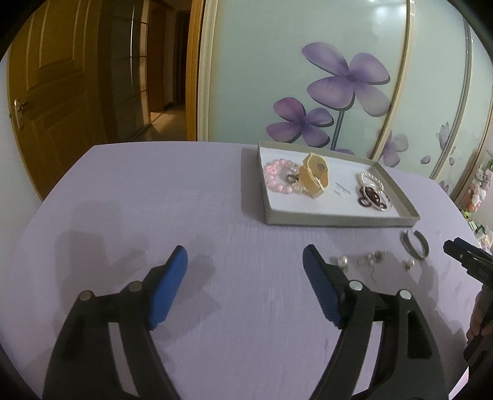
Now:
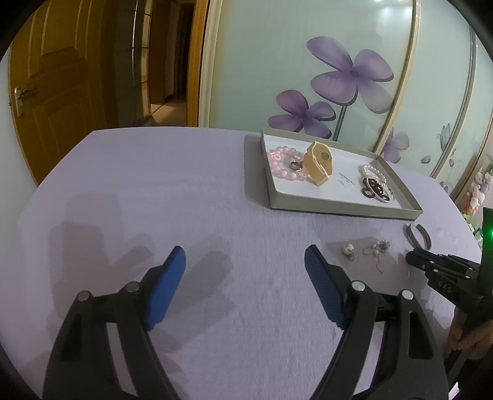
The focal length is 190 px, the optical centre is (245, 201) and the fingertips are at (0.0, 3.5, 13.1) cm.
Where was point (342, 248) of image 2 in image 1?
[336, 260]
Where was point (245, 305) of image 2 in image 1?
[241, 314]
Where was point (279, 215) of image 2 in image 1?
[274, 230]
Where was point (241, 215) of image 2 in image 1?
[237, 231]
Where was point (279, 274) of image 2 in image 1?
[273, 286]
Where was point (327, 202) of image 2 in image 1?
[322, 215]
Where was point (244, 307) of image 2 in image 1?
[240, 316]
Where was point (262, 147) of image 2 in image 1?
[258, 161]
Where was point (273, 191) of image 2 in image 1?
[268, 207]
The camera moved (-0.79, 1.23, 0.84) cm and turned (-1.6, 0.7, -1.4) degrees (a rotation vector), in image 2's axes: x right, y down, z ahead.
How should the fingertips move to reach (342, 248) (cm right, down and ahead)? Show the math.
Match in image 1: (336, 260)
Lens distortion: large, but it has little effect on this depth
Without the rotation = (336, 260) rotated by (1.6, -0.7, 1.4) degrees = (331, 256)
Shift in x = 331 − 342 = -11 px
Pixels from centre = 331 − 245 = 86 px
Depth = (focal length × move right − pixels from centre × move ahead) / shift = (190 × (-0.79) − 86 × 0.84) / (-11) = (-150.1 − 72.24) / (-11) = -222.34 / (-11) = 20.2 cm
Right of the camera ≈ 11.6 cm
Down from the camera ≈ 5.7 cm
From the fingertips = (right, down, depth) − fingertips = (11.6, 5.7, 20.2) − (0.0, 3.5, 13.1) = (11.6, 2.2, 7.1) cm
Between the fingers? no
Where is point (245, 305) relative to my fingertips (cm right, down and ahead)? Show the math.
Match in image 1: (241, 314)
Lens distortion: too large to triangulate
Depth by eye ≈ 13.8 cm
Right of the camera ≈ 0.0 cm
Down from the camera ≈ 8.5 cm
From the fingertips = (right, down, depth) − fingertips = (0.0, 8.5, 13.8) − (0.0, 3.5, 13.1) = (0.0, 5.0, 0.7) cm
Between the fingers? no
